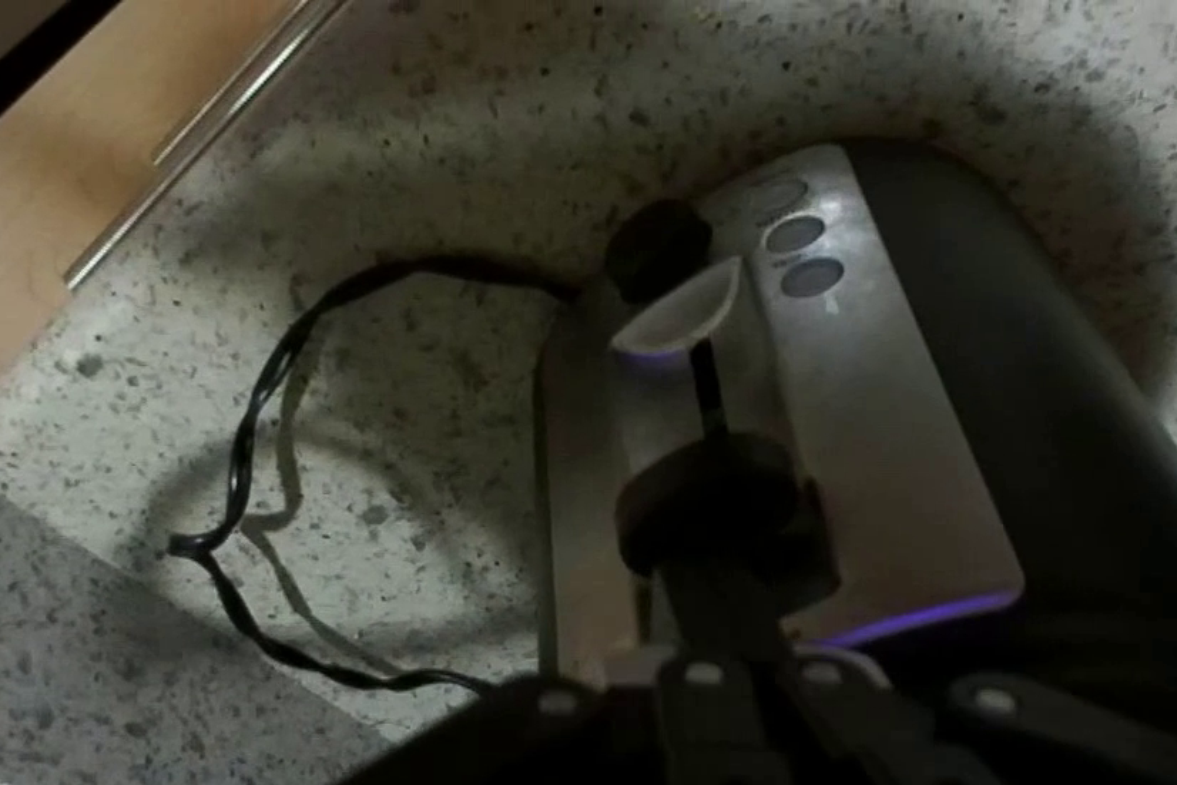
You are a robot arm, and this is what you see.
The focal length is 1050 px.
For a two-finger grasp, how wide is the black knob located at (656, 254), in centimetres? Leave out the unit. 2.7
